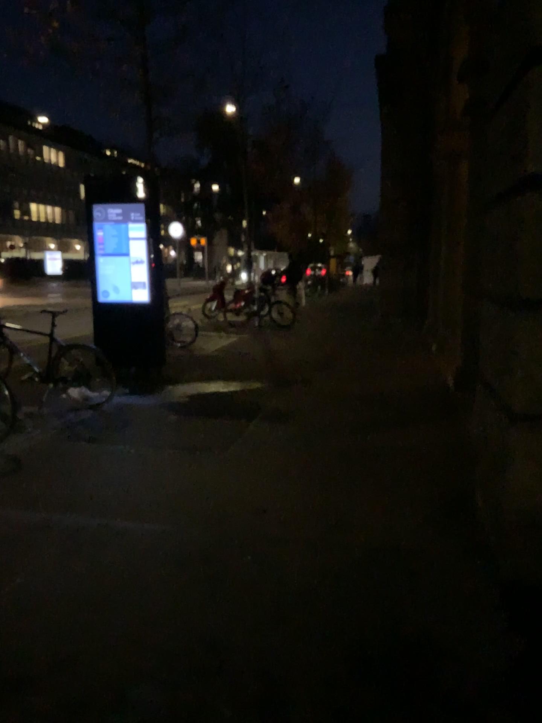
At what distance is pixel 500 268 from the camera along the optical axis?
307 cm

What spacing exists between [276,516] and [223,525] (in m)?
0.33

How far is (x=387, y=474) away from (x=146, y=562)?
1.88m

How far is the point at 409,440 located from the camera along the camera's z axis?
480 cm

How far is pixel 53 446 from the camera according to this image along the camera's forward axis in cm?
468

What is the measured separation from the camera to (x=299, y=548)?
311cm

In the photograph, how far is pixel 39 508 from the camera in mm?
3543

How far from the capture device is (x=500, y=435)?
2.93 metres

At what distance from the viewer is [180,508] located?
11.8ft

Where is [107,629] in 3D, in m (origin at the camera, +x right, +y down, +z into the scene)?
(-0.64, 1.09, 2.39)

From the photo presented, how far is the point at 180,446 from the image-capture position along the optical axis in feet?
15.6

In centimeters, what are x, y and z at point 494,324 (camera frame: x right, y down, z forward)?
(116, -15, 312)

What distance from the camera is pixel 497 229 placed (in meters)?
3.00

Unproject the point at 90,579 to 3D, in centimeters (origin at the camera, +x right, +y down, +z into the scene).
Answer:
(-82, 103, 276)
